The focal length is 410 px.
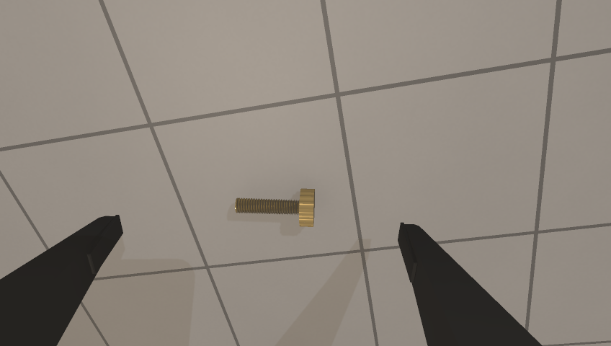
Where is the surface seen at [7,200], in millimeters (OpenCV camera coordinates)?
(-83, 8, 114)

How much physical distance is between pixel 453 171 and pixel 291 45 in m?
0.05

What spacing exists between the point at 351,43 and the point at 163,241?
0.08m

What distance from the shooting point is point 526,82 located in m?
0.09

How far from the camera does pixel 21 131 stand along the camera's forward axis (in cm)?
10.3

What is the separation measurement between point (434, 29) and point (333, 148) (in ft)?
0.11

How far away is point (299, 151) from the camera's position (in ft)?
0.33

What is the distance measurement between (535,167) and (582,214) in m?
0.02

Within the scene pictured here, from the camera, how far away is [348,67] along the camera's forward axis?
0.09 m

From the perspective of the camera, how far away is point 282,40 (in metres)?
0.09

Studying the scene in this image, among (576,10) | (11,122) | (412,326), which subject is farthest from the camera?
(412,326)

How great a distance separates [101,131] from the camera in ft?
0.34

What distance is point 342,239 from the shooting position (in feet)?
0.37

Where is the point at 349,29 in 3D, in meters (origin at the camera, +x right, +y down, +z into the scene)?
(0.009, -0.030, 0.087)

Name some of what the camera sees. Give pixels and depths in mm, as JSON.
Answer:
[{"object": "bolt", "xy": [282, 207], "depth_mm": 103}]

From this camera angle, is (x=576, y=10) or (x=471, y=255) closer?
(x=576, y=10)

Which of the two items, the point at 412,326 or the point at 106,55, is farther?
the point at 412,326

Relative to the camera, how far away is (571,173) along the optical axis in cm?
10.0
